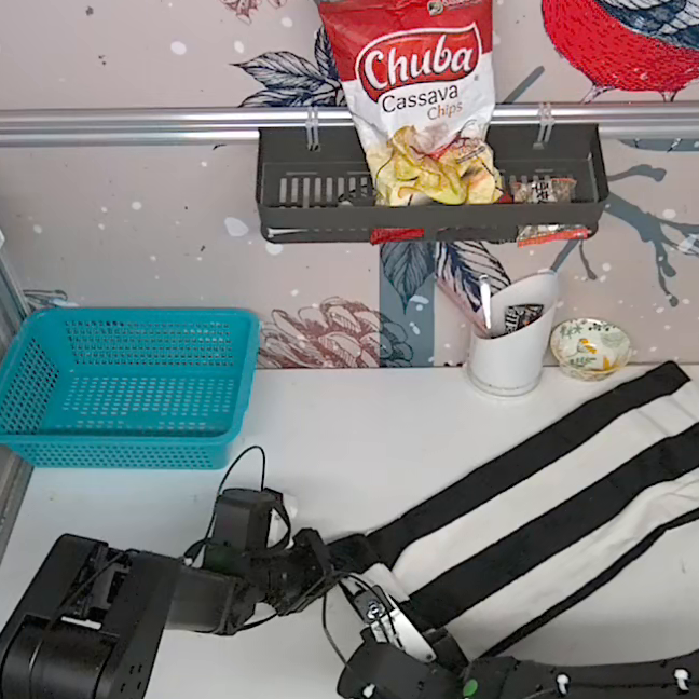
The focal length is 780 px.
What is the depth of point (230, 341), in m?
1.204
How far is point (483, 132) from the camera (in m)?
0.883
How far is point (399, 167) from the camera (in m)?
0.887
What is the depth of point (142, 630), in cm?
53.9
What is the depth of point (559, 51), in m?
0.930
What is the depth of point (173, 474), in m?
1.107
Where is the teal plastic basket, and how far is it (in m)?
(70, 388), 1.230 m
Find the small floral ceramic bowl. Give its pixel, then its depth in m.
(583, 346), 1.260 m
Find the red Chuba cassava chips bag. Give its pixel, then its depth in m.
(416, 60), 0.807 m
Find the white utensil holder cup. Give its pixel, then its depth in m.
(506, 359), 1.159 m
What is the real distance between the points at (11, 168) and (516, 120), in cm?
64.9
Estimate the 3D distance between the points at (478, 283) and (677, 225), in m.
0.293
